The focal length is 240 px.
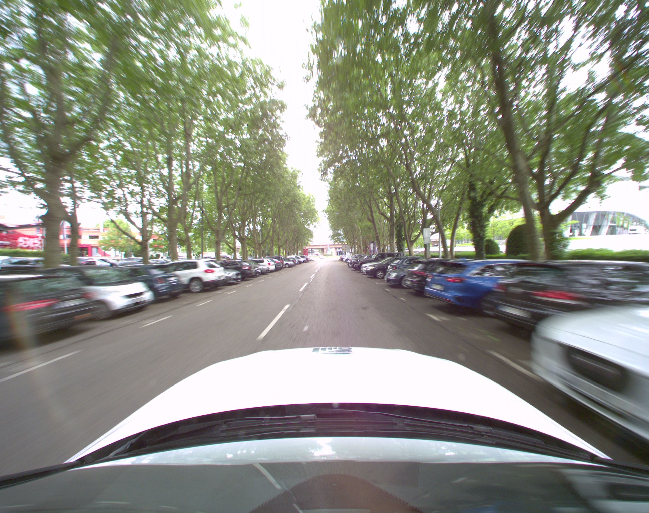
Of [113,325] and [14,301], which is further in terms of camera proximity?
[113,325]

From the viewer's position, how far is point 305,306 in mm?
7357

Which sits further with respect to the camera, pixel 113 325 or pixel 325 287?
pixel 325 287

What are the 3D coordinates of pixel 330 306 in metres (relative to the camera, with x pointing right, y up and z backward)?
(0.05, -1.55, -7.37)

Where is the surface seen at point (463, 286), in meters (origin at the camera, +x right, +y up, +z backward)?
(3.39, -0.79, -6.12)

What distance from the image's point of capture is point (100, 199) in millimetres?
21089

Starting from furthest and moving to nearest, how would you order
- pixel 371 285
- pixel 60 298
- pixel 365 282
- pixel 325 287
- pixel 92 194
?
1. pixel 92 194
2. pixel 365 282
3. pixel 371 285
4. pixel 325 287
5. pixel 60 298

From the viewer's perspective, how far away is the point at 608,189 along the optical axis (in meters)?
18.8

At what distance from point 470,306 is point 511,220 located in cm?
7092

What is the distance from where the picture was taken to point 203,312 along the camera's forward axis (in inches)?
285

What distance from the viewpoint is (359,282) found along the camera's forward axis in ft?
45.0

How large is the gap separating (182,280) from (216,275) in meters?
1.45

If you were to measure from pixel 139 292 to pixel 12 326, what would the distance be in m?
3.05

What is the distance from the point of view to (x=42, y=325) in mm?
4719

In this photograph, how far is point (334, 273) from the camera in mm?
20722

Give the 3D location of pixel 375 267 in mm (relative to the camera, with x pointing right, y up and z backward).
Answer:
(3145, -807, -16392)

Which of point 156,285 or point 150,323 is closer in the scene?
point 150,323

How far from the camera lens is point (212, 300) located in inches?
362

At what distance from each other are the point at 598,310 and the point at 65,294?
8.99 m

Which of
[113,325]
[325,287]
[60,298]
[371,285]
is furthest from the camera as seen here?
[371,285]

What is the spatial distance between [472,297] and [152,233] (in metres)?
27.9

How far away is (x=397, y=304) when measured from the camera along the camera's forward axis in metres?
7.66

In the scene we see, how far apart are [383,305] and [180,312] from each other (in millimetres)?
6164
